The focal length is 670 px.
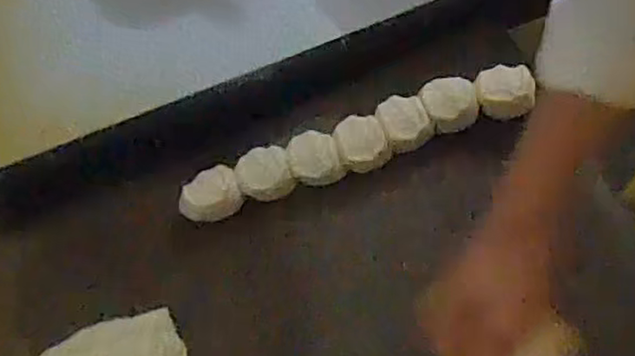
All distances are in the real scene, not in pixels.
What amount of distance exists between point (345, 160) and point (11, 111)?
406 mm

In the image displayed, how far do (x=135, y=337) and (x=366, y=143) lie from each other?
0.273 m

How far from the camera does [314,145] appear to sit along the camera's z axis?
0.642 m

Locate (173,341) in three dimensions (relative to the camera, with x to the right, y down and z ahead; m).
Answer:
(-0.130, 0.148, 0.625)

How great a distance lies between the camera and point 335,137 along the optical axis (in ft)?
2.104

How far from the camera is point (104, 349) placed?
60.8cm

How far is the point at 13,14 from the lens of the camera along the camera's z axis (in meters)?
0.768

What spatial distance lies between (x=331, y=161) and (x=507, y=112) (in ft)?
0.576

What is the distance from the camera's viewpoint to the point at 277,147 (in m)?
0.654

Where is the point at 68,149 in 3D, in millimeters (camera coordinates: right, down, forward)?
(-239, -29, 659)

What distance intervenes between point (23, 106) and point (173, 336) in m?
0.344

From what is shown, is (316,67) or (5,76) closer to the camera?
(316,67)

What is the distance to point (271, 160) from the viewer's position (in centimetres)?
65.0

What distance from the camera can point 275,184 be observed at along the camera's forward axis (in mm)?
649

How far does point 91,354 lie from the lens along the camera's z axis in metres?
0.606

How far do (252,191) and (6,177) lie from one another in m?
0.233

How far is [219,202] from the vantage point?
65.2cm

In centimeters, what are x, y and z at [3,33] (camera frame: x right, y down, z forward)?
(-35.3, -16.5, 77.0)

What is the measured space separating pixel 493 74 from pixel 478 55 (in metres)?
0.025
